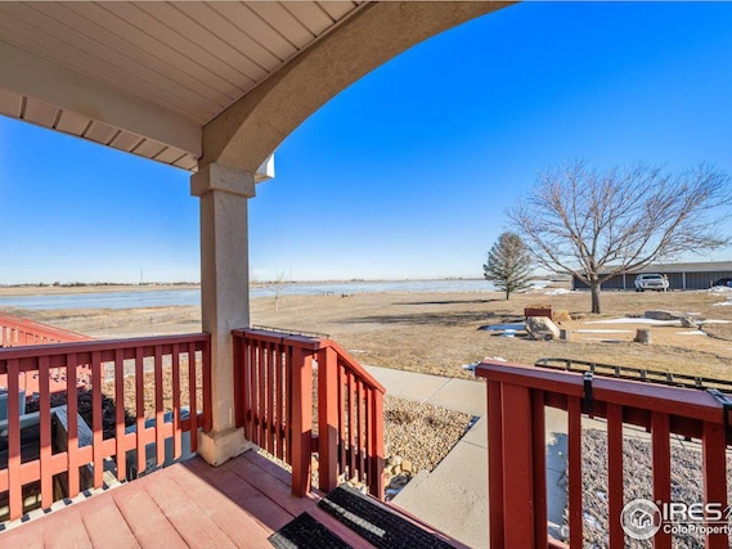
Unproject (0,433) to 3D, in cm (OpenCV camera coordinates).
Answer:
(-302, 132, 250)

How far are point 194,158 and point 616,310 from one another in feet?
57.2

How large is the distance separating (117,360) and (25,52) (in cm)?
194

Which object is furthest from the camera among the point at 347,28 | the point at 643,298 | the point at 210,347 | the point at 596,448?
the point at 643,298

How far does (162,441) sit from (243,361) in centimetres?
77

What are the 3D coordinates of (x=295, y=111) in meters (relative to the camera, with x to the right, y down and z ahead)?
(-0.50, -1.14, 2.11)

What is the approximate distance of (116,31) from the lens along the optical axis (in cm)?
167

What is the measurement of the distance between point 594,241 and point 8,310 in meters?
37.6

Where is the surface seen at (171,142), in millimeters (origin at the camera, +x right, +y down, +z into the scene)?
(-1538, -1043, 2390)

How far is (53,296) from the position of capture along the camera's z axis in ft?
135

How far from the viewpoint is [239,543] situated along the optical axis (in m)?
1.61

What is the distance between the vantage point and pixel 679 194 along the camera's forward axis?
39.1ft

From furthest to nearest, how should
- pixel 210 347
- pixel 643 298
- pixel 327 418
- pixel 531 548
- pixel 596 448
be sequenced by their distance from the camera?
1. pixel 643 298
2. pixel 596 448
3. pixel 210 347
4. pixel 327 418
5. pixel 531 548

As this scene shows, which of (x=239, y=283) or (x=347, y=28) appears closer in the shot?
(x=347, y=28)

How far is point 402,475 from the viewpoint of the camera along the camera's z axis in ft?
9.79

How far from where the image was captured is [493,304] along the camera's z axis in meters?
19.5

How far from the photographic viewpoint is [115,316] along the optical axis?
60.7 feet

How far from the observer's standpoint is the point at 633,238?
12.7 m

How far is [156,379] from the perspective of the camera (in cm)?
218

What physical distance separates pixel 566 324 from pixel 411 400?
374 inches

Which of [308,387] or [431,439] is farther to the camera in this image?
[431,439]

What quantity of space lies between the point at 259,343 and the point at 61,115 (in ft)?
6.89

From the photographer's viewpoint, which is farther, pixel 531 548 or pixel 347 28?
pixel 347 28
